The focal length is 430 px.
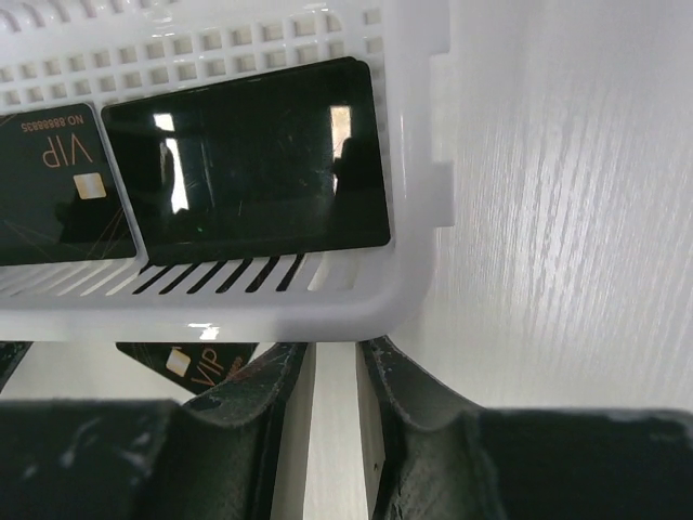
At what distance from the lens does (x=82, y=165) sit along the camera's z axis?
14.5 centimetres

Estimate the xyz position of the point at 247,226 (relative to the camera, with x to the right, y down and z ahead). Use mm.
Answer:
(-32, -12, 138)

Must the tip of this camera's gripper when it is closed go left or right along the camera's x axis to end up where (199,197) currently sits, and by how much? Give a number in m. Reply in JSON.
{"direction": "left", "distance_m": 0.044}

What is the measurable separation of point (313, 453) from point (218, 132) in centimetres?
13.2

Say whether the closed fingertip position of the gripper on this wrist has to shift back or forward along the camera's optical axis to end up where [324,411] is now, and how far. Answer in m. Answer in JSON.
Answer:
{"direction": "forward", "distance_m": 0.020}

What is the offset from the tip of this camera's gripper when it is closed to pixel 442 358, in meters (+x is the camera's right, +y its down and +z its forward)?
(0.038, 0.013, 0.002)

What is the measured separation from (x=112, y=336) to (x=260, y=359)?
0.177 feet

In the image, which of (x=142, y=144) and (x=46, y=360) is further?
(x=46, y=360)

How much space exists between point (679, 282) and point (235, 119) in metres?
0.143

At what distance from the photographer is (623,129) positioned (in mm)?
117

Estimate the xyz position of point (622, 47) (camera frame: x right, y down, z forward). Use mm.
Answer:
(73, -57, 111)

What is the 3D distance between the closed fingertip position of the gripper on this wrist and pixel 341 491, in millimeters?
84

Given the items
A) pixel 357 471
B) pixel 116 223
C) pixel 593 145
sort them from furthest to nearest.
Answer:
pixel 357 471 → pixel 116 223 → pixel 593 145

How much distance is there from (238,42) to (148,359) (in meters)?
0.129

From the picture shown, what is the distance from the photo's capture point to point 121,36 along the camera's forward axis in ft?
0.425

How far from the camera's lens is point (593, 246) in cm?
12.8

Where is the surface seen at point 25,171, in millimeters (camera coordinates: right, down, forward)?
(-115, -33, 151)

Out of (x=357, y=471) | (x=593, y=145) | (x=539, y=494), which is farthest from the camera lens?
(x=357, y=471)

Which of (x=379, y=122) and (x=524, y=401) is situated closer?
(x=379, y=122)

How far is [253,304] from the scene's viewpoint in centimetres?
11.6

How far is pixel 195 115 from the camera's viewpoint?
130 mm

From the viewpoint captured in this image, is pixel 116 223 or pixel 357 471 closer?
pixel 116 223

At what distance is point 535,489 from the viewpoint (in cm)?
3.0

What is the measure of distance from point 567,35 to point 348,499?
0.614 ft

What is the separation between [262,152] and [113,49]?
58 millimetres

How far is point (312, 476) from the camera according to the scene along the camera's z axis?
18.2 cm

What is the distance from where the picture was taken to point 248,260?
0.465ft
